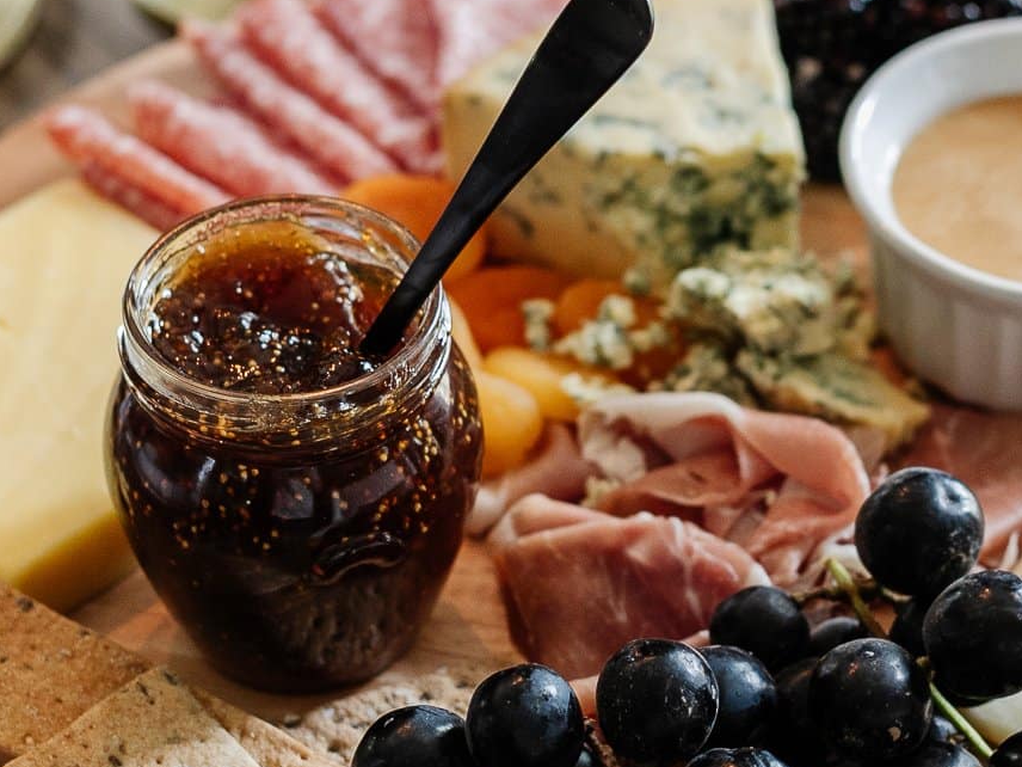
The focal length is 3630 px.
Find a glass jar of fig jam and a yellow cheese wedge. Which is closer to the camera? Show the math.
Glass jar of fig jam: at (290, 441), depth ≈ 61.3 cm
Yellow cheese wedge: at (10, 388), depth ≈ 68.8 cm
Depths: 61.3 < 68.8
Closer to the camera: glass jar of fig jam
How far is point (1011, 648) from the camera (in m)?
0.606
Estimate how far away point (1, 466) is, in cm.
67.4
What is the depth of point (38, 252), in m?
0.712
